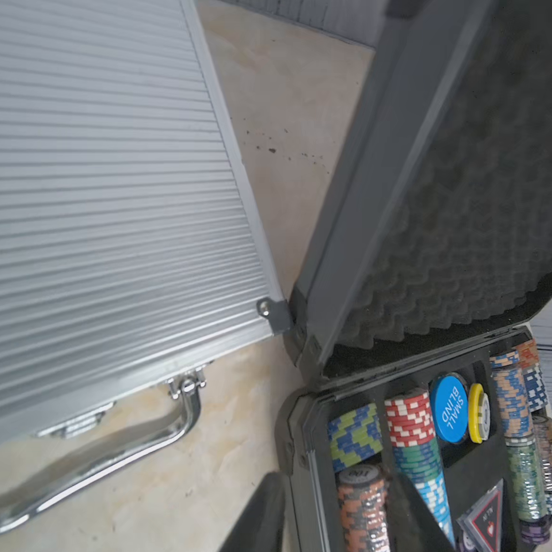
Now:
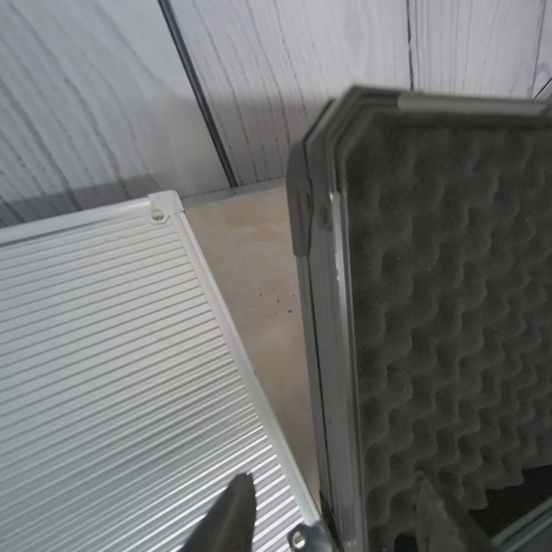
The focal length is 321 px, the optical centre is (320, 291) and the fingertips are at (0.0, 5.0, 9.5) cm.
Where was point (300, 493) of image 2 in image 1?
[271, 277]
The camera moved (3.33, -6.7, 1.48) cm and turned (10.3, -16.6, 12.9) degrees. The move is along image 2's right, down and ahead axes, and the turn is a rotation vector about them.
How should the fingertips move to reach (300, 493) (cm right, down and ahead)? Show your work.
In image 1: (271, 277)
Lens distortion: small, but non-square pixels can throw off triangulation
Depth by eye ≈ 15.4 cm
Right of the camera ≈ -1.0 cm
Down from the camera ≈ 9.1 cm
From the fingertips = (right, down, depth) - fingertips = (-1.0, 9.1, 15.4) - (0.0, 5.0, 9.5) = (-1.0, 4.1, 5.9) cm
Would the fingertips close on that exact spot? no
